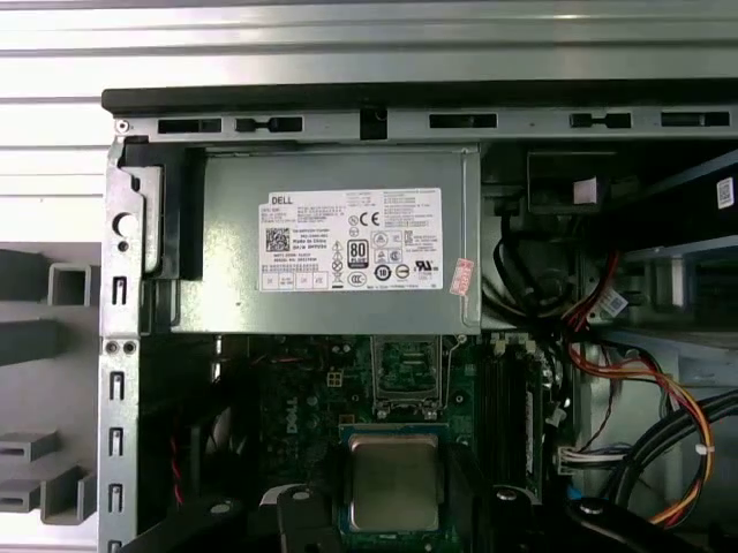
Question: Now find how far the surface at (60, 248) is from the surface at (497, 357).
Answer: 34.7 centimetres

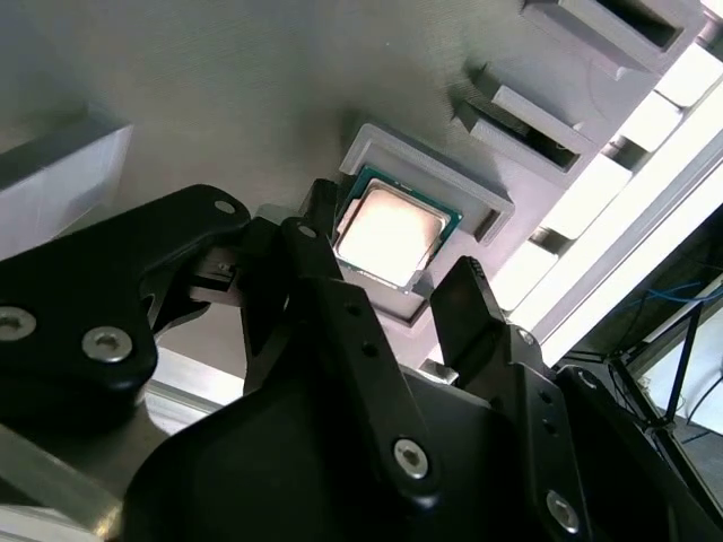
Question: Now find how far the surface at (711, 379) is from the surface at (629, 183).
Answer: 135.8 centimetres

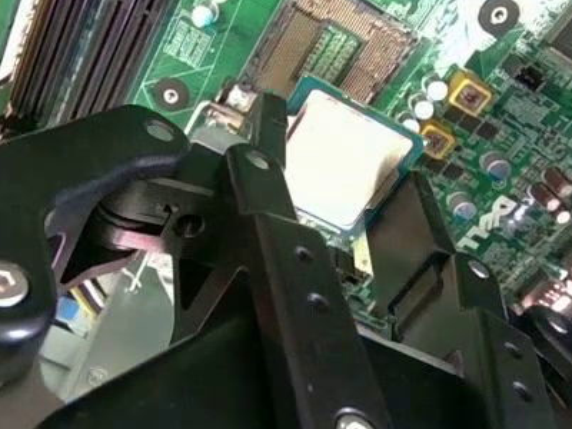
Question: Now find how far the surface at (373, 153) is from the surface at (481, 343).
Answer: 6.8 centimetres

